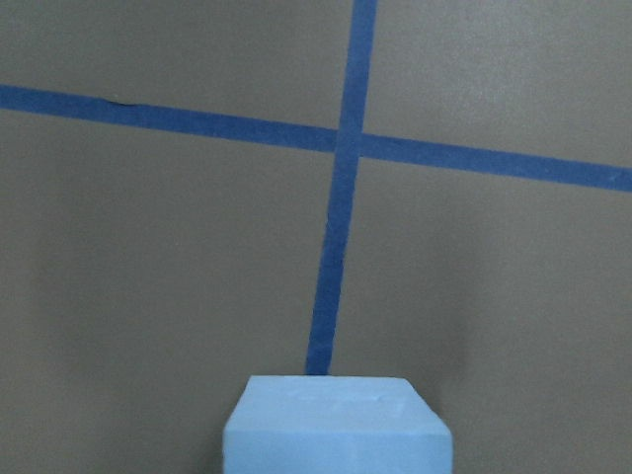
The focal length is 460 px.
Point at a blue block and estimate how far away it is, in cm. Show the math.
Pixel: (292, 425)
Edges: (226, 425), (444, 425)
Size in pixels = 444 - 226 = 218 px
Actual size ~ 6.0 cm
Distance from the camera = focal length * actual size / size in pixels = 460 * 6.0 / 218 = 12.7 cm
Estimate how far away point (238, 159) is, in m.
0.18
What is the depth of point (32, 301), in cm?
18.0
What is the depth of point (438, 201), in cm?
18.4
